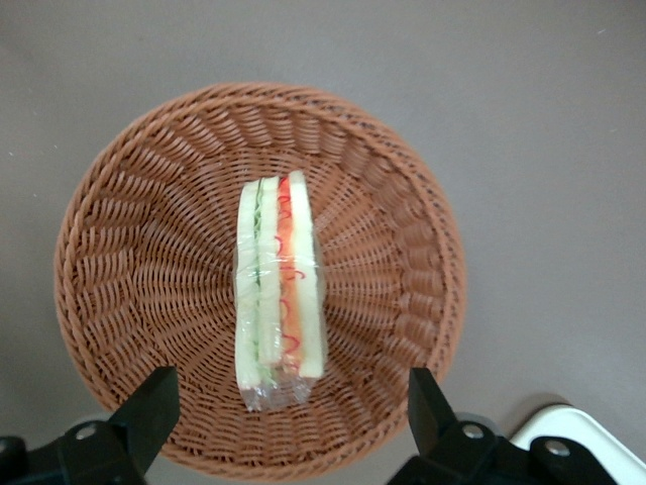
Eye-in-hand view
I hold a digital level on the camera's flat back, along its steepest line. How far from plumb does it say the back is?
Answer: About 83 deg.
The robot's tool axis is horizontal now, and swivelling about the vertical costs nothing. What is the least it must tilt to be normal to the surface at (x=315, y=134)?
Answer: About 28 deg.
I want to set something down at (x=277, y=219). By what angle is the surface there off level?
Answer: About 41 deg.
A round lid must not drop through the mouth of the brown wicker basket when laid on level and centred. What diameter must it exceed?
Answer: About 27.3 centimeters.
